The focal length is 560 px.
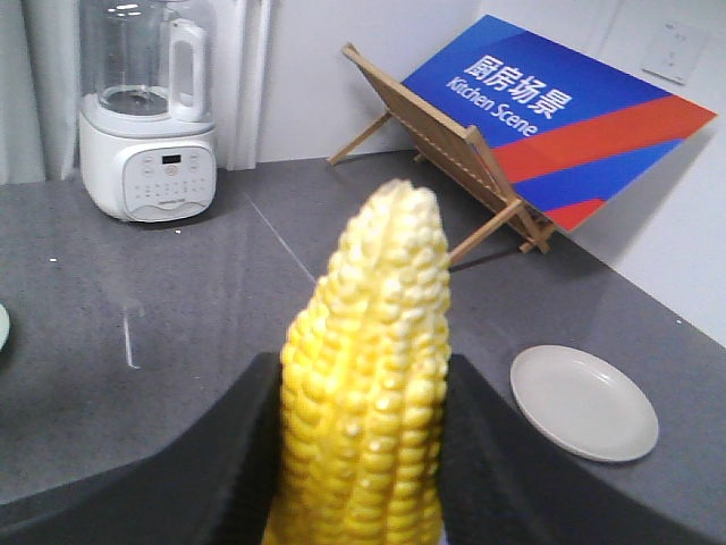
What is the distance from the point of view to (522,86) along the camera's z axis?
3.594ft

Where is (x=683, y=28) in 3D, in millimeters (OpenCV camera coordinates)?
(531, -375, 938)

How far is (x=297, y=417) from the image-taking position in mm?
107

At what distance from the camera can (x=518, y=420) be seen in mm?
92

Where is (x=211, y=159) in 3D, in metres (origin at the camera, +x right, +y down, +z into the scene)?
(-0.250, -0.156, 0.926)

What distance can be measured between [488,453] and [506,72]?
1161 millimetres

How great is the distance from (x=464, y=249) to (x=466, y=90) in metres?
0.39

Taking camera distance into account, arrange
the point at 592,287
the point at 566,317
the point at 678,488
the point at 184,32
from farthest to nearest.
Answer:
the point at 592,287 > the point at 566,317 > the point at 184,32 > the point at 678,488

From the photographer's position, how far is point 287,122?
1.20 metres

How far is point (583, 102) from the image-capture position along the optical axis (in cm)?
100.7

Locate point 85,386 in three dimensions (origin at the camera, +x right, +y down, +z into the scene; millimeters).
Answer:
(-323, 154, 657)

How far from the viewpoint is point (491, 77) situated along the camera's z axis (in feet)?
3.76

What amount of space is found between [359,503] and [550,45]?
1180 mm

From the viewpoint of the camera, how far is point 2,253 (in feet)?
2.70

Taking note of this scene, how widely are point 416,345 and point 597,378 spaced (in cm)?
79.9

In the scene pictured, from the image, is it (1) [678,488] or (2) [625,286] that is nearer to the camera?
(1) [678,488]

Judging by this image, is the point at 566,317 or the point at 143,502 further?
the point at 566,317

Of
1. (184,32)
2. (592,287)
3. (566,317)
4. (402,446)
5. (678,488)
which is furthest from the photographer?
(592,287)

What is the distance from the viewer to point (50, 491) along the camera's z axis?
1.807ft

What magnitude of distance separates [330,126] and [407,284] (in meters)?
1.20

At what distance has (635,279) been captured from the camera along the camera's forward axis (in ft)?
3.54

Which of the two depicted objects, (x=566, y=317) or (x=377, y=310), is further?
(x=566, y=317)

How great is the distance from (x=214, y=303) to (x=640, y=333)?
69.5cm
